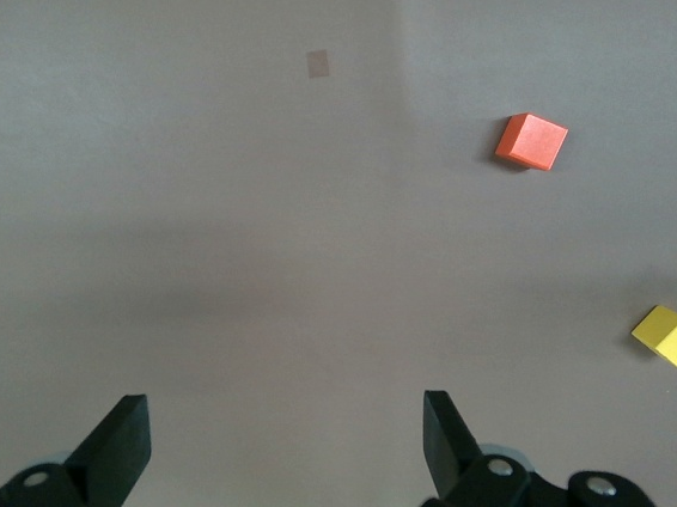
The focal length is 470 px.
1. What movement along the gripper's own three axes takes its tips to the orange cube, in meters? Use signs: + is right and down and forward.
0.240, -0.123, 0.347
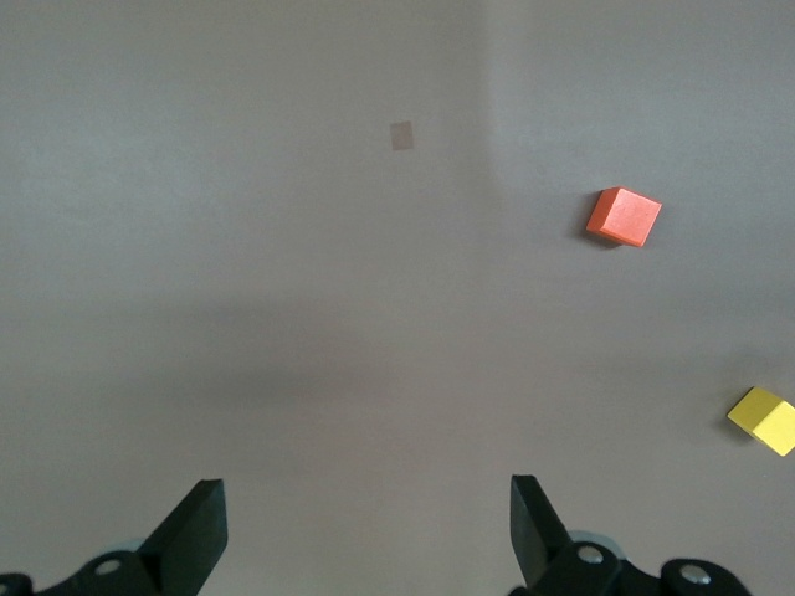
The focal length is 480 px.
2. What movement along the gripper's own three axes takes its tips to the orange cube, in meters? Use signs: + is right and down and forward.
0.243, -0.125, 0.347
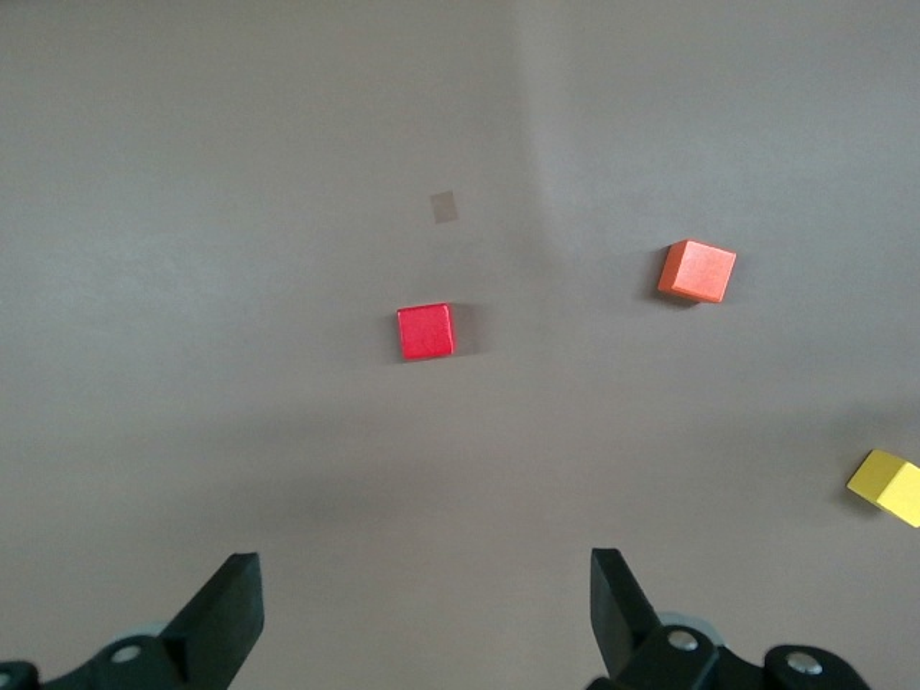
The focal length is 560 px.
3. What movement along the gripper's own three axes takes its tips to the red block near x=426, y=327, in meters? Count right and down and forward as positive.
-0.027, -0.053, 0.377
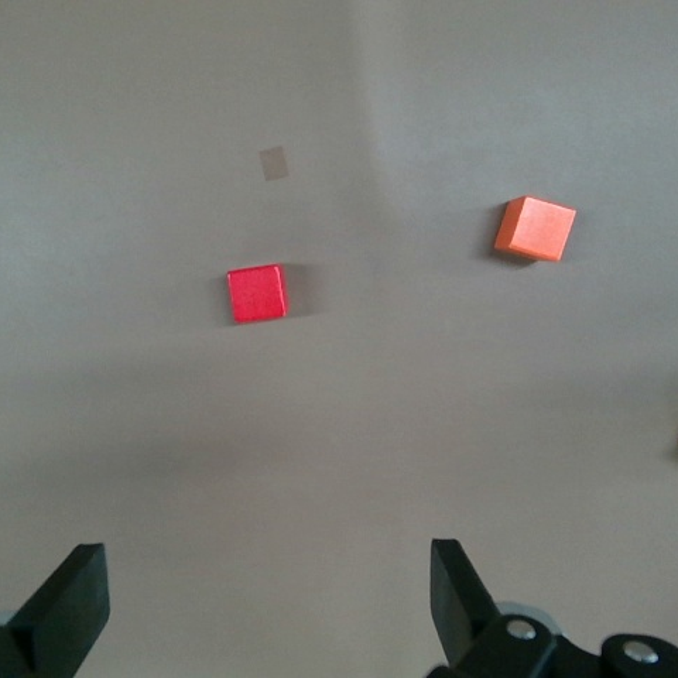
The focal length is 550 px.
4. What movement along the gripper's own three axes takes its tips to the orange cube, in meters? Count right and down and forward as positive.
0.218, -0.140, 0.346
